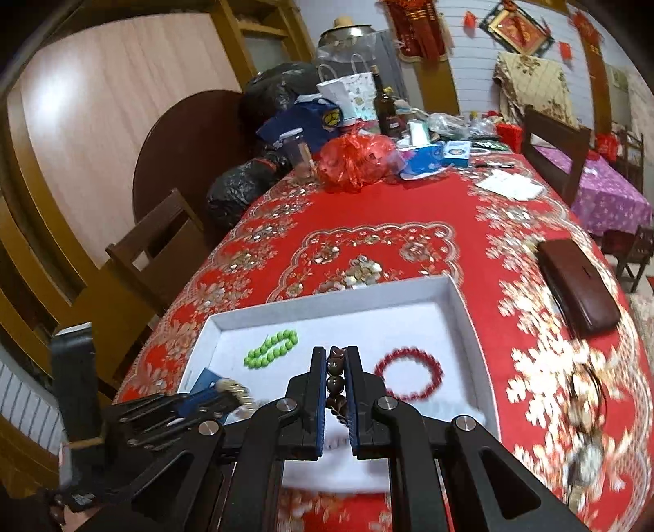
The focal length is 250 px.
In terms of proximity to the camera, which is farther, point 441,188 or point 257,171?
point 257,171

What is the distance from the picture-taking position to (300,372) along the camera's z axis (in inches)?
10.76

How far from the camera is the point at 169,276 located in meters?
0.779

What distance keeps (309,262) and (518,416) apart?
14.66 inches

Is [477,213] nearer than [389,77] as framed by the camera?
Yes

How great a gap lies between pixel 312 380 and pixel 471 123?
110.4cm

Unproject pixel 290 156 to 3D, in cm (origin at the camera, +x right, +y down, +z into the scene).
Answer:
(-13.1, -44.9, 75.2)

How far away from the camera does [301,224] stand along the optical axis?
539 mm

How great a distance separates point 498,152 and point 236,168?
95.8 centimetres

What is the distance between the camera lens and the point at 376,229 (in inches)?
17.28

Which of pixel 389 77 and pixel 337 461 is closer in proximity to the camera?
pixel 337 461

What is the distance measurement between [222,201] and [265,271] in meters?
0.532

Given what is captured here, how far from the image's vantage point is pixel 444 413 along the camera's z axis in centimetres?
19.3

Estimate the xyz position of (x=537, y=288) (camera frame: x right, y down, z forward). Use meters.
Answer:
(0.267, -0.003, 0.242)

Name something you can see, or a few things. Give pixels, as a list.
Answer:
- dark bracelet (335, 383)

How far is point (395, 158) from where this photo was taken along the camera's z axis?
1.778ft

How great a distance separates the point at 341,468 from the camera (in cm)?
18.4

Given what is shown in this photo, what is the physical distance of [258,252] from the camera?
50.8cm
